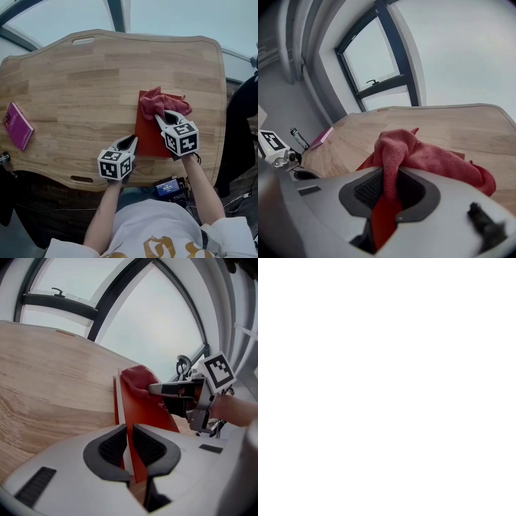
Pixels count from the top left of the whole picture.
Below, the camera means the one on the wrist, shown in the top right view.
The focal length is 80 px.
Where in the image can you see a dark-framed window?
[380,65]

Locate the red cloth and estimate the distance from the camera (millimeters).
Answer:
(430,156), 102 millimeters

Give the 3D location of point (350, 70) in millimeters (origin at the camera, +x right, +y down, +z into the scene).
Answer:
(-571, -905, 957)

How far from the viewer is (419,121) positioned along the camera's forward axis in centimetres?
27.0

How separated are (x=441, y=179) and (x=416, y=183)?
27 mm

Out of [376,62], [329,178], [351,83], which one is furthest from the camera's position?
[351,83]

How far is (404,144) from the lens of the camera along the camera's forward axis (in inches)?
4.40

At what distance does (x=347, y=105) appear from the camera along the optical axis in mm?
1092

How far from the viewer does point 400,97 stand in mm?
845

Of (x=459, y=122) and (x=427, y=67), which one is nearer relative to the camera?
(x=459, y=122)

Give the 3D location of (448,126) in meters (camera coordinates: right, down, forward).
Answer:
(0.189, -0.008, 0.196)

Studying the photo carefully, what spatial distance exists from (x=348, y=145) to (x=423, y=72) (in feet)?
2.68

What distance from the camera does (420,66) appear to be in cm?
53.6

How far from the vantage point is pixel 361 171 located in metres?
0.09

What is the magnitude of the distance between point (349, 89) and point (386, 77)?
0.65 m

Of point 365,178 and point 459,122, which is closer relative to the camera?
point 365,178

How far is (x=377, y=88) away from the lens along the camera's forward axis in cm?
90.1

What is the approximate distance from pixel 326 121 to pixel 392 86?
152.8 cm

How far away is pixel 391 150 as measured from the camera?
10.4 centimetres
